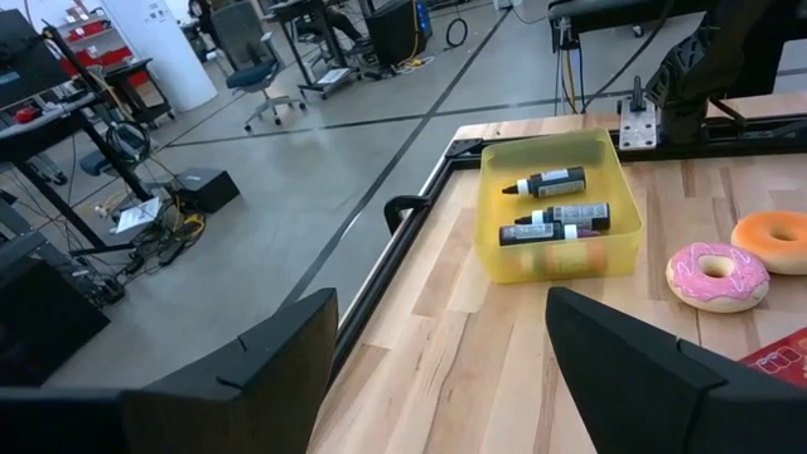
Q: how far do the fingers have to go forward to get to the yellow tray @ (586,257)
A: The yellow tray @ (586,257): 32.9 cm.
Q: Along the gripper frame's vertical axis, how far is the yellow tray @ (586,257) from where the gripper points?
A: The gripper should go 13.2 cm down.
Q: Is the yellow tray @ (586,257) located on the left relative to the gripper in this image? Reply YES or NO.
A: NO
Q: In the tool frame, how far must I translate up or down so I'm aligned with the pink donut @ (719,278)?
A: It's 13.0 cm down.
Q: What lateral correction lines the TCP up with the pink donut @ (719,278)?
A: Just about 30.7 cm right.
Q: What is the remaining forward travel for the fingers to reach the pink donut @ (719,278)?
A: About 27.5 cm along the axis.
